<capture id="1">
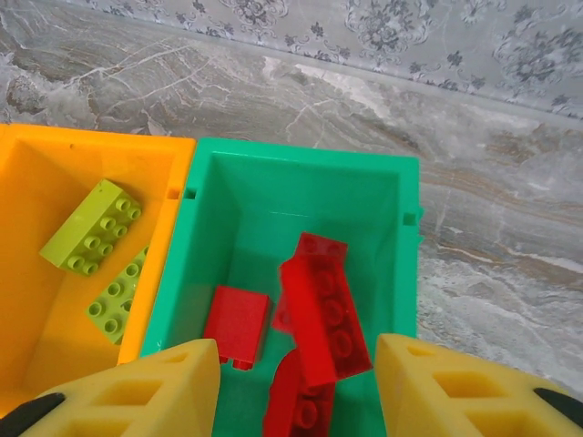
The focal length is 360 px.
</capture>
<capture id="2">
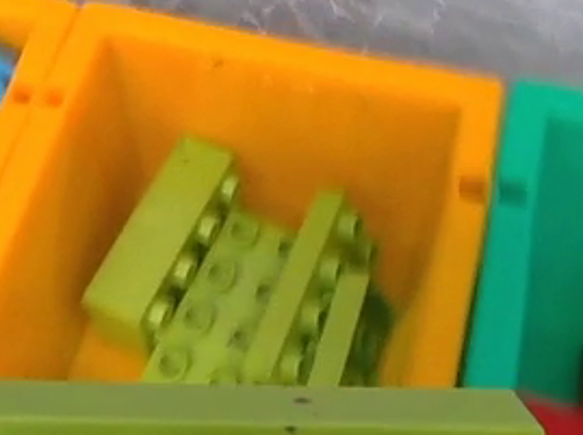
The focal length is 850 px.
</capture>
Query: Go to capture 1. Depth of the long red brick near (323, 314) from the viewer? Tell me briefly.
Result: The long red brick near (323, 314) sits about 18.5 centimetres away.
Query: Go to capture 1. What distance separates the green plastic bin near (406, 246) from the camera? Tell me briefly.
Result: The camera is 16.8 centimetres from the green plastic bin near (406, 246).
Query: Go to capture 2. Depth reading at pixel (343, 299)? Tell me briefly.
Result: The depth is 24.7 centimetres.
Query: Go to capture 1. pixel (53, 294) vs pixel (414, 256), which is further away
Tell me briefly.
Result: The farther one is pixel (53, 294).
